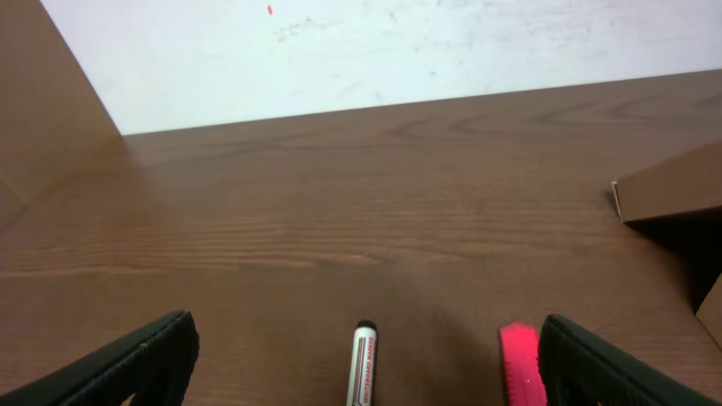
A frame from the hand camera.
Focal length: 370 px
the surface at (433, 303) depth from viewpoint = 29 centimetres
straight-line distance the surface at (271, 380) to the surface at (414, 181) = 25 centimetres
camera depth of the surface at (414, 181) = 42 centimetres
distance from camera to the surface at (522, 311) = 27 centimetres
depth at the surface at (513, 390) = 22 centimetres
camera-to-surface at (573, 80) distance = 54 centimetres
